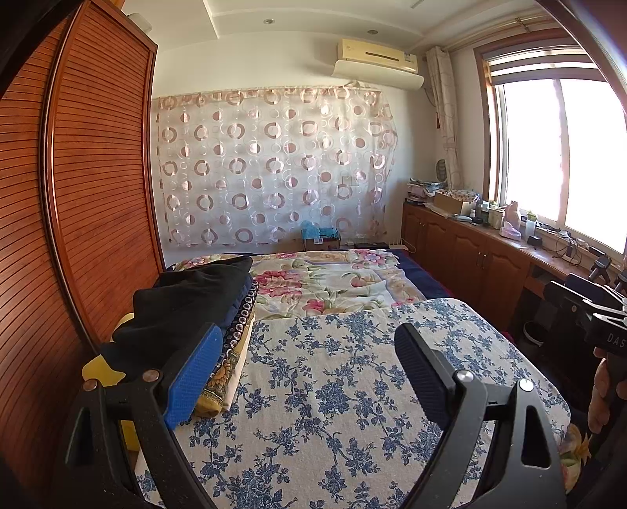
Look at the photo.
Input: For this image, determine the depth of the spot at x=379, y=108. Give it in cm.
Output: It's roughly 192 centimetres from the lens.
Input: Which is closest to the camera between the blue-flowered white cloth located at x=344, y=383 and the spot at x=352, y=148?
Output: Going with the blue-flowered white cloth located at x=344, y=383.
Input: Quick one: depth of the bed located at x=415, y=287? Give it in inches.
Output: Looks like 46 inches.
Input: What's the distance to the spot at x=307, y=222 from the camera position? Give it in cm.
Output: 225 centimetres or so.
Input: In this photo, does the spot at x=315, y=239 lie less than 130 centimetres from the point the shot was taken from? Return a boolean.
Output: False
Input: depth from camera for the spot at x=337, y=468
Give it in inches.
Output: Depth: 8 inches.
